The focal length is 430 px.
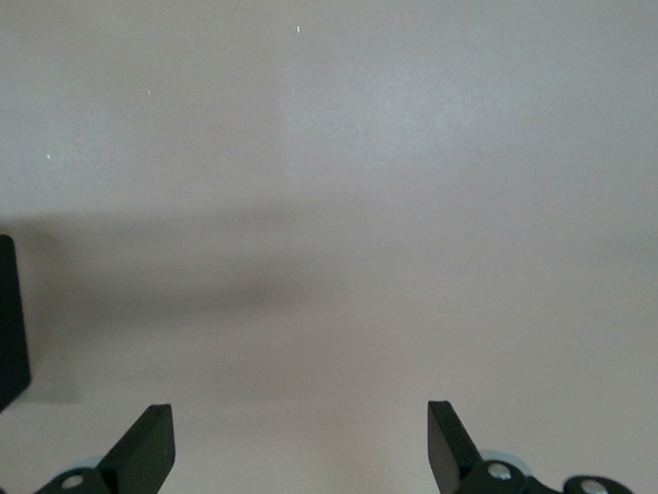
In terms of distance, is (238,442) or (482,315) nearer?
(482,315)

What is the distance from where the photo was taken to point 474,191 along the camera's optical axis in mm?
558

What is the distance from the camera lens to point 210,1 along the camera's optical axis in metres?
0.52

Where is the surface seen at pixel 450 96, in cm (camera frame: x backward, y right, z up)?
(-53.5, 15.1, 18.6)

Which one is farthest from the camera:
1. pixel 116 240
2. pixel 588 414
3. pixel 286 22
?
pixel 588 414

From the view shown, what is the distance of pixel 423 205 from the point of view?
0.56 metres

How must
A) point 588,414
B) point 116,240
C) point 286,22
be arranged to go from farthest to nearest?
point 588,414 > point 116,240 > point 286,22

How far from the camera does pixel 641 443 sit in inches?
24.71

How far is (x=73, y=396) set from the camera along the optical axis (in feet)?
2.05

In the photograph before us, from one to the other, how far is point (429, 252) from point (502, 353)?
0.598ft

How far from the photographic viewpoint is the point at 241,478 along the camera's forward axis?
2.132 ft

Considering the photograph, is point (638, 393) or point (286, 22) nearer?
point (286, 22)

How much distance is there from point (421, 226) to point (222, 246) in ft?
0.87

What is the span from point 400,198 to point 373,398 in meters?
0.29

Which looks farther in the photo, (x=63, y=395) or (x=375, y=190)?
(x=63, y=395)

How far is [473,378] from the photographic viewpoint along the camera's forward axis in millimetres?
610

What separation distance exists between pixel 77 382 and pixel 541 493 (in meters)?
0.68

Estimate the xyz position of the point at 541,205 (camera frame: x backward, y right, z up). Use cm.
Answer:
(-56.0, 27.6, 5.4)

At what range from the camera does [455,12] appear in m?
0.52

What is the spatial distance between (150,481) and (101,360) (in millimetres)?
558

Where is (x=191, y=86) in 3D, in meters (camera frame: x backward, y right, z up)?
(-0.536, -0.170, 0.198)

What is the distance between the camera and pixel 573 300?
58.5 centimetres

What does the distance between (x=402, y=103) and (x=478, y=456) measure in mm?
485
